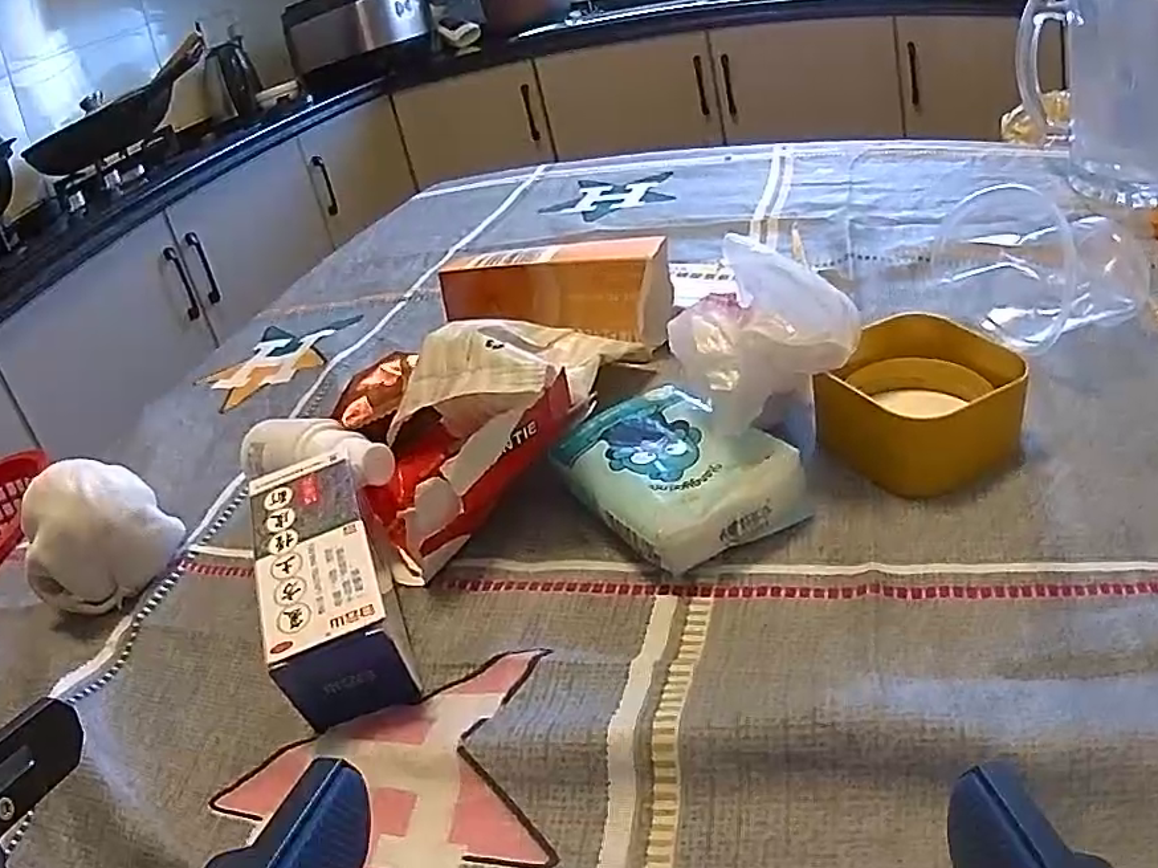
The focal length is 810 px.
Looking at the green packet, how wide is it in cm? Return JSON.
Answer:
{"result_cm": 6.1}
